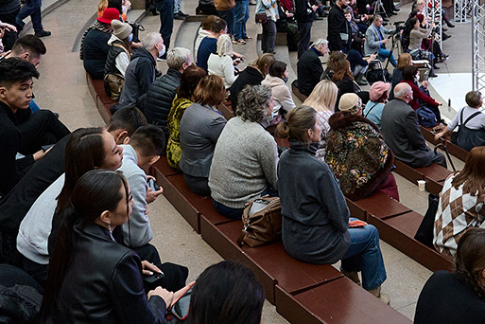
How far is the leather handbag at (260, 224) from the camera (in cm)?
483.6
